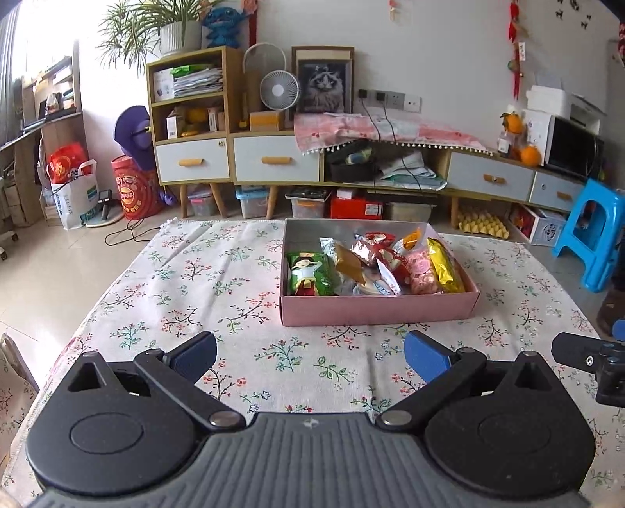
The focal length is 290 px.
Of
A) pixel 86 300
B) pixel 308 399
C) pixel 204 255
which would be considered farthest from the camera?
pixel 86 300

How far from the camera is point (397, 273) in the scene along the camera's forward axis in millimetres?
292

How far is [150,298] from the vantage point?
11.40 inches

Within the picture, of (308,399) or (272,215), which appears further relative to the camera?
(272,215)

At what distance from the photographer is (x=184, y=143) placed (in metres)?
0.888

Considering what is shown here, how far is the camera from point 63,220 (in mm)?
1066

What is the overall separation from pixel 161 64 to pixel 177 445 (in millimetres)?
1116

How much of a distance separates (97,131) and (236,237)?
1.350 metres

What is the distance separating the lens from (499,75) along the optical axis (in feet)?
2.592

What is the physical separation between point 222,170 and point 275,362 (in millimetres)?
861

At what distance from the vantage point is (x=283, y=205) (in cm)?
108.3

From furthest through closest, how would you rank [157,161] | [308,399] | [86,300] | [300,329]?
[157,161] > [86,300] > [300,329] > [308,399]

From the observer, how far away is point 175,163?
93.2 cm

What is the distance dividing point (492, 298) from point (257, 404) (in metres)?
0.285

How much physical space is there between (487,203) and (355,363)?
117.1cm

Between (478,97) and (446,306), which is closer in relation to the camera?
(446,306)

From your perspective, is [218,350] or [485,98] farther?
[485,98]

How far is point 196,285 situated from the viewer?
1.031ft

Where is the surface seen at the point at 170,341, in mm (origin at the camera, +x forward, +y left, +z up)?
(244, 129, -69)

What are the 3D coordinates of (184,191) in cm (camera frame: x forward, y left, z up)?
(102.7, 48.0, 28.9)

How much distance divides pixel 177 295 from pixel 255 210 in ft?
2.608

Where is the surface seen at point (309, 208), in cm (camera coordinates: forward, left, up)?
(100.7, 0.0, 20.4)

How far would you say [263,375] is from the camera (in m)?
0.220
